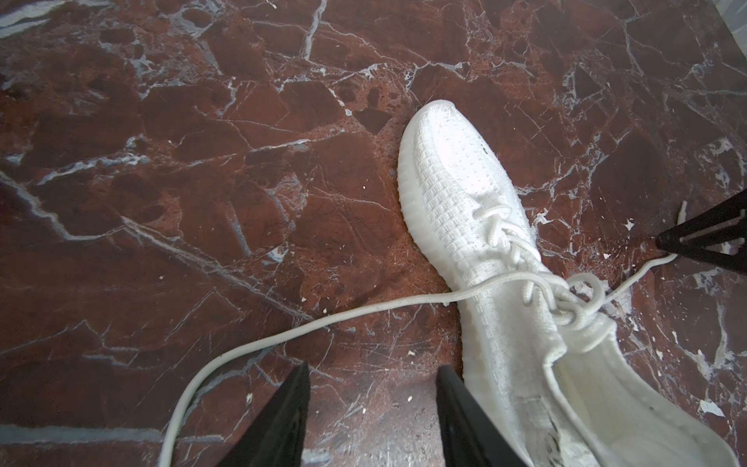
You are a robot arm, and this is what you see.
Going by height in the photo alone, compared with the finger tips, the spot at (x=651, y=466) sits lower.
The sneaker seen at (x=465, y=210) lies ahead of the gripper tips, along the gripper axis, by 9.2 centimetres.
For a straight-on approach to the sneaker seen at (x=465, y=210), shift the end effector 6.1 centimetres to the right and 2.5 centimetres up.
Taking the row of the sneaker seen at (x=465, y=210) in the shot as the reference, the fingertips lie below it.
